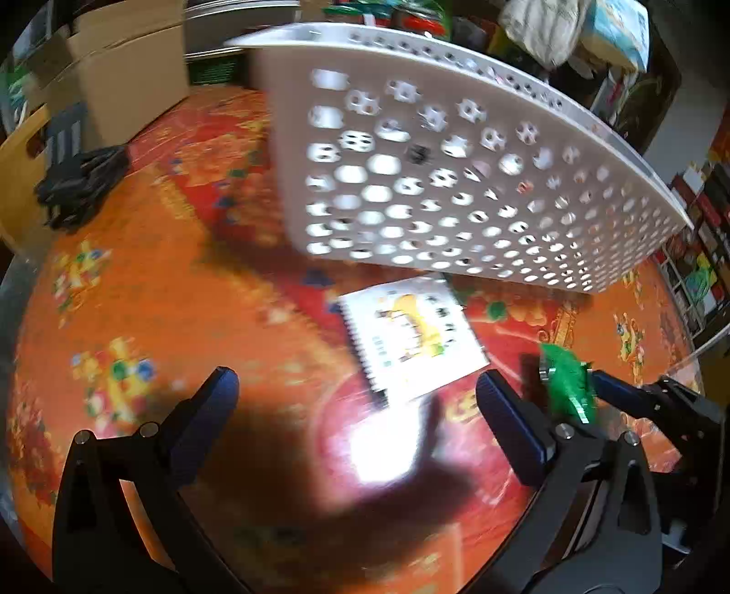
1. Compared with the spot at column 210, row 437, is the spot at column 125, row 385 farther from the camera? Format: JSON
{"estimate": true}
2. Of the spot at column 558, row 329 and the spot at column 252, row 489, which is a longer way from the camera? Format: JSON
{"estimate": "spot at column 558, row 329"}
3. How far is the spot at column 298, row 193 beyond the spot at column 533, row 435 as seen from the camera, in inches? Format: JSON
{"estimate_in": 2.1}
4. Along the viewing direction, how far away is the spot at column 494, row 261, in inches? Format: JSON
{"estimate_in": 5.8}
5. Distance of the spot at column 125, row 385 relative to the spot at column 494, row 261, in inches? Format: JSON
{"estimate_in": 8.7}
